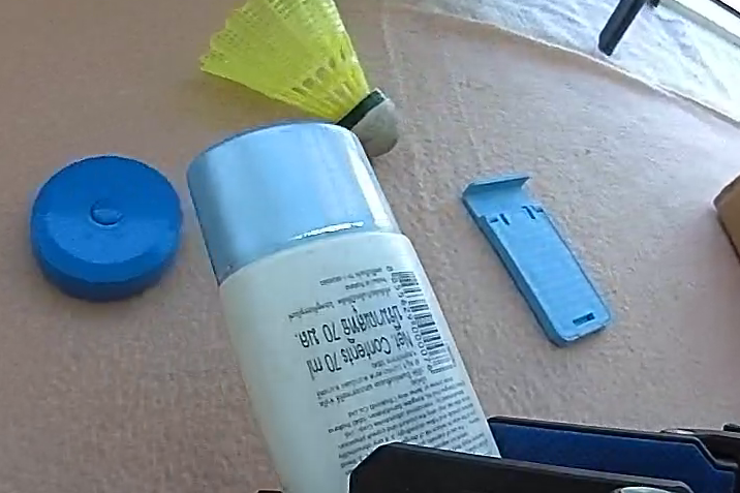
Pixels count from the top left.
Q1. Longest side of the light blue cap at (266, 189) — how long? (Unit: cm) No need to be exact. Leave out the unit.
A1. 4

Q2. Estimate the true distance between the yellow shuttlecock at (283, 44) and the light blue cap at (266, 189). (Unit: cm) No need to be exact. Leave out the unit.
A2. 12

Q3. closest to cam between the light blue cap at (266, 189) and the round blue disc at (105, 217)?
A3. light blue cap

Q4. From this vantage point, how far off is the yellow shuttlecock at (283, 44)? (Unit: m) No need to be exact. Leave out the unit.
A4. 0.21

